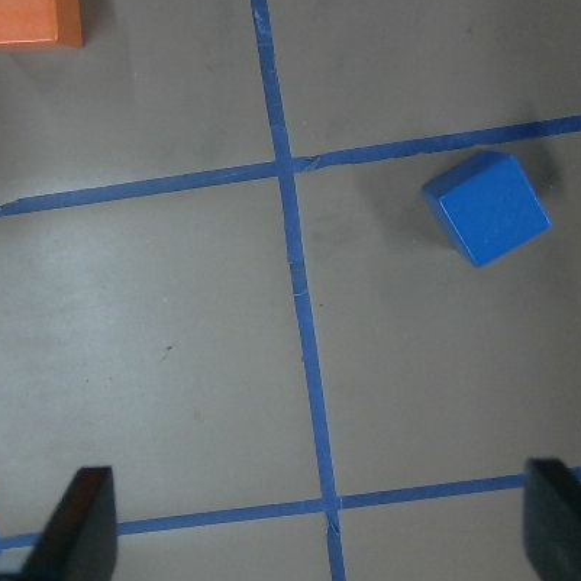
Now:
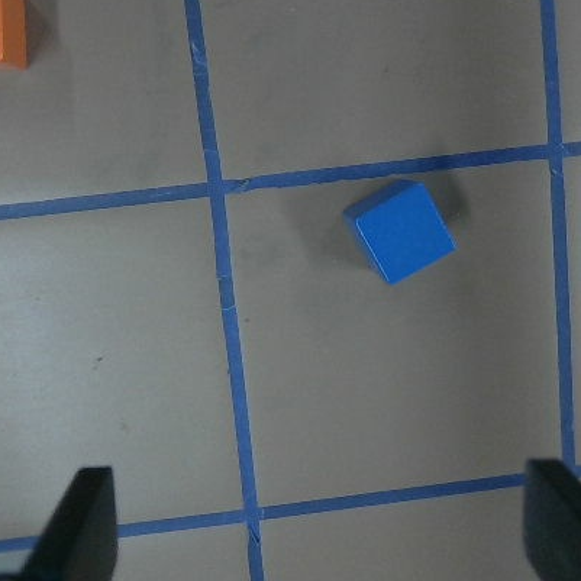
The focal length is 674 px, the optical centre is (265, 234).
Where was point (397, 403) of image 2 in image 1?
[483, 390]
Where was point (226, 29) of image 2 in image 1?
out of view
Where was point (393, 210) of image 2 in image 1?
[481, 187]
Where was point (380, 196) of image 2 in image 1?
[464, 170]
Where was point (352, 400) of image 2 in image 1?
[435, 387]
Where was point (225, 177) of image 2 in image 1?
[294, 155]
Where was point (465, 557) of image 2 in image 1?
hidden
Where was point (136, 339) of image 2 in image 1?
[206, 327]
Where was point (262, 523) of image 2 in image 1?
[341, 513]
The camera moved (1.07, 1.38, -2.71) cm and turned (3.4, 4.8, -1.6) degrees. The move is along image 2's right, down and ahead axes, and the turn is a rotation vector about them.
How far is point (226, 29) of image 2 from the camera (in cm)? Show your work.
Same point in image 1: out of view, so can't triangulate
Depth by eye ≈ 44.6 cm
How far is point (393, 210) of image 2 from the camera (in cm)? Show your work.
Same point in image 1: (481, 187)
Lens distortion: small
With the camera's turn undone = (481, 187) rotated by (-3.4, -4.8, 1.6) degrees = (420, 233)
Parallax in x = 420 - 393 = 27 px
Pixels from centre = 420 - 265 = 155 px
Depth = (focal length * move right - pixels from centre * move ahead) / parallax = (674 * 1.07 - 155 * (-2.71)) / 27 = (721.18 - (-420.05)) / 27 = 1141.23 / 27 = 42.3 cm
